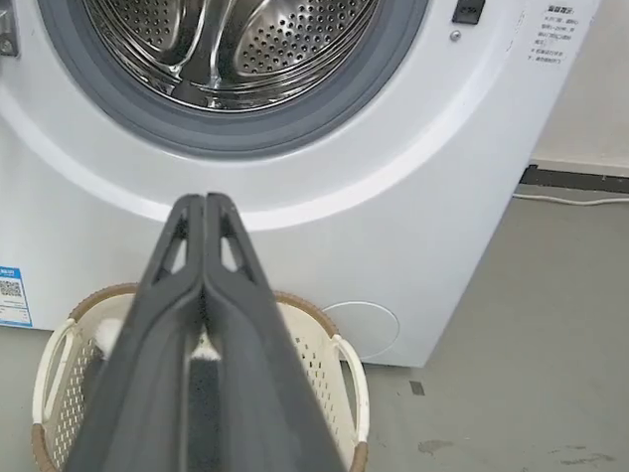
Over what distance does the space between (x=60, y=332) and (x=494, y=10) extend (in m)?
0.499

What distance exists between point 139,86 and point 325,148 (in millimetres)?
199

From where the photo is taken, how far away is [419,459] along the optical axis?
0.634 m

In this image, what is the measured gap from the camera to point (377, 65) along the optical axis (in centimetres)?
44.2

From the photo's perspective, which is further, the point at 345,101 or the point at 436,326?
the point at 436,326

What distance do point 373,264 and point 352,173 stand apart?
0.115m

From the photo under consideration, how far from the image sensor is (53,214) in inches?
19.23

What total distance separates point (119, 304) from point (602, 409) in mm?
656

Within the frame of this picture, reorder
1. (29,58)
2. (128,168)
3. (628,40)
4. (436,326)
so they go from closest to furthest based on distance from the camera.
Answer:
(29,58) < (128,168) < (436,326) < (628,40)

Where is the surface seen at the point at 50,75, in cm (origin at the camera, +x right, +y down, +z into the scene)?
(-25.0, -15.1, 41.1)

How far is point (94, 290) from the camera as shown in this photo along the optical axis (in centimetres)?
56.4

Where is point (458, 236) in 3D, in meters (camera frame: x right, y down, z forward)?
(0.147, -0.001, 0.551)

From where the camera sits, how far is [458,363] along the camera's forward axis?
2.497 ft

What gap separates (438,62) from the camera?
446 mm

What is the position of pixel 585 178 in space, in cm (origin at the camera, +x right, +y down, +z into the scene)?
(58.5, -13.0, 117.5)

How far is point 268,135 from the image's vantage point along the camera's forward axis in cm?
47.8

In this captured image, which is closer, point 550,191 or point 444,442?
point 444,442

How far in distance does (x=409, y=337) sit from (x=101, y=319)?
1.240 feet

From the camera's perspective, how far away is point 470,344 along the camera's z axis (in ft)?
2.600

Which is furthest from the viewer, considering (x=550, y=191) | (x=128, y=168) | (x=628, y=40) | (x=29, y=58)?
(x=550, y=191)

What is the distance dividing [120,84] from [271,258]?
0.813ft

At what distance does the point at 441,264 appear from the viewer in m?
0.577

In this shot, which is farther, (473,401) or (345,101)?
(473,401)
